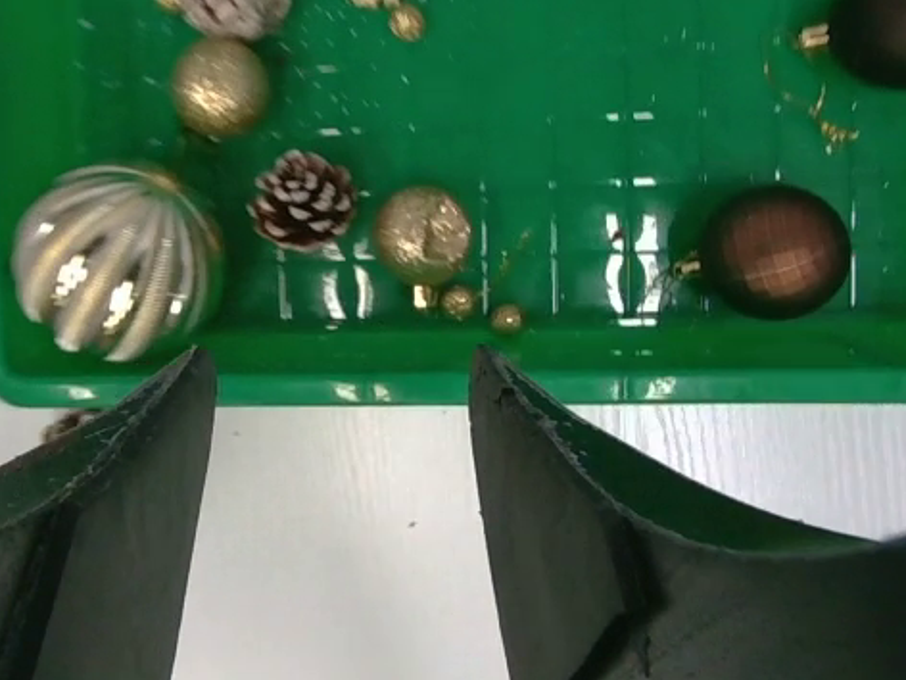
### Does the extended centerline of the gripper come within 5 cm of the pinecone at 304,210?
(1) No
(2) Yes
1

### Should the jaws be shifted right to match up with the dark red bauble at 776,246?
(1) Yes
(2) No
1

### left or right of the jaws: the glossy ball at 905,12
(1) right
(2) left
1

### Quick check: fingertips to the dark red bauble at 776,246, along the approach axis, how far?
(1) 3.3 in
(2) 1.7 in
1

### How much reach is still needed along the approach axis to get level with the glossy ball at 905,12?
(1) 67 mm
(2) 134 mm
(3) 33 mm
2

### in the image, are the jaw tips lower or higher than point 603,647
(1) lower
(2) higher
2

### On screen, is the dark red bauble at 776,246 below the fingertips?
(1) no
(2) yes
1

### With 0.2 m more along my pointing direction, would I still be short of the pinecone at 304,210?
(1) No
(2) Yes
1

